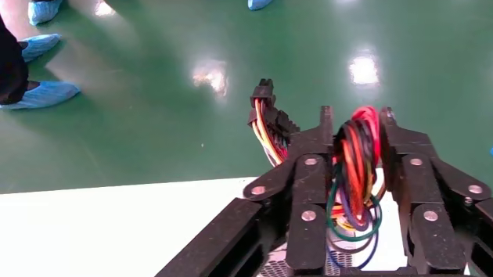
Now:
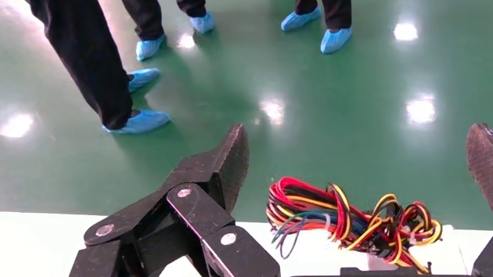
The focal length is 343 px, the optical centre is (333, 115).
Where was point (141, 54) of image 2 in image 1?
[35, 17]
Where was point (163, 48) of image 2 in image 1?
[63, 10]
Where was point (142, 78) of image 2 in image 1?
[38, 46]
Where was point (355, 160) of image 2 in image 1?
[291, 119]
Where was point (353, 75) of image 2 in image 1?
[285, 32]
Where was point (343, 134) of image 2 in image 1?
[278, 94]
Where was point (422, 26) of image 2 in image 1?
out of view
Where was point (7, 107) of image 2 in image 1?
out of view
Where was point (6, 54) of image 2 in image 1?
out of view
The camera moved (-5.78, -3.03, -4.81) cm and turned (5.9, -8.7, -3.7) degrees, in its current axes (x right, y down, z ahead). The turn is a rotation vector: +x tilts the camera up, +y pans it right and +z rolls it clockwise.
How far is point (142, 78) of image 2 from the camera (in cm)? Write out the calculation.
Same point in image 1: (38, 46)
Lens distortion: small
Corrected for the turn = (38, 46) rotated by (-5.9, 8.7, 3.7) degrees = (126, 72)
Disparity in x = 126 - 142 = -16 px
Pixels from centre = 126 - 333 = -207 px
Depth = (focal length × move right - pixels from centre × move ahead) / disparity = (343 × (-5.78) - (-207) × (-4.81)) / (-16) = (-1982.54 - 995.67) / (-16) = -2978.21 / (-16) = 186.1 cm
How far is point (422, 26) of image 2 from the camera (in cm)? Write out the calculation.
Same point in image 1: out of view, so can't triangulate
Depth ≈ 204.9 cm
